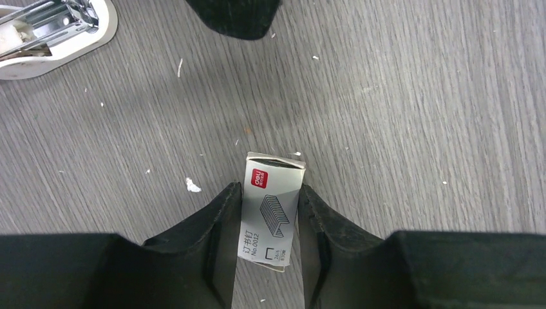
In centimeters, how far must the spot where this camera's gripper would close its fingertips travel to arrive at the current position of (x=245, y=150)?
2.4

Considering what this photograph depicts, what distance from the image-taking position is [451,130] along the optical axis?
13.7 cm

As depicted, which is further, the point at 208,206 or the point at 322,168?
the point at 322,168

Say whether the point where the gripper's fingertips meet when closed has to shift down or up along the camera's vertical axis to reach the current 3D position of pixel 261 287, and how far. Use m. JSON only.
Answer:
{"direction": "down", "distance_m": 0.062}

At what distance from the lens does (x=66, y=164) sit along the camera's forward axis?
164mm

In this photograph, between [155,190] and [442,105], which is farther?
[155,190]

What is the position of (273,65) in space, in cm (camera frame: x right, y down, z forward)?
(0.0, -4.5, 14.0)

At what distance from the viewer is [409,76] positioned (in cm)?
13.4

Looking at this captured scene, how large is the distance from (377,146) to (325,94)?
3.8cm

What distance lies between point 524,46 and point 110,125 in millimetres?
211

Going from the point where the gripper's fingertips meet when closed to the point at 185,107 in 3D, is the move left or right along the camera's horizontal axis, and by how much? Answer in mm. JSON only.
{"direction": "left", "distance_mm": 44}

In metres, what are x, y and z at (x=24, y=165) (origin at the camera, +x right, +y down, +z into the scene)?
(-0.151, 0.006, 0.167)

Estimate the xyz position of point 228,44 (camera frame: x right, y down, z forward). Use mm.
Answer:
(-22, -56, 140)

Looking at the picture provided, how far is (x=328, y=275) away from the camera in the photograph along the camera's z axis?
0.201 feet

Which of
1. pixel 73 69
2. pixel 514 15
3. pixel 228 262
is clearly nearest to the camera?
pixel 228 262

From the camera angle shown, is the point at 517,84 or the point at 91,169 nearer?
the point at 517,84

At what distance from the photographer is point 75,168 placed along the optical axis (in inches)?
6.46

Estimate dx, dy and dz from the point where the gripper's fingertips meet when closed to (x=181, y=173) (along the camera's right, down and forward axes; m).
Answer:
(-0.049, -0.008, 0.008)

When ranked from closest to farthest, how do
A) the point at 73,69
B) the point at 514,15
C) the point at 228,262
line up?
1. the point at 228,262
2. the point at 514,15
3. the point at 73,69

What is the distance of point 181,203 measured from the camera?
0.530 ft

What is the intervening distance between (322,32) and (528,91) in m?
0.101

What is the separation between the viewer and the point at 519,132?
0.439ft

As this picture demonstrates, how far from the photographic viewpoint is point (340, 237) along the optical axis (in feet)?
0.253

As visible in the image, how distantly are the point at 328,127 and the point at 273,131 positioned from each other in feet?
0.094

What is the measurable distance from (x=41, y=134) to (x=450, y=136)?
226 mm

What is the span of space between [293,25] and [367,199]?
0.097 m

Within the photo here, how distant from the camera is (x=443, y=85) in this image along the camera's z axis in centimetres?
13.3
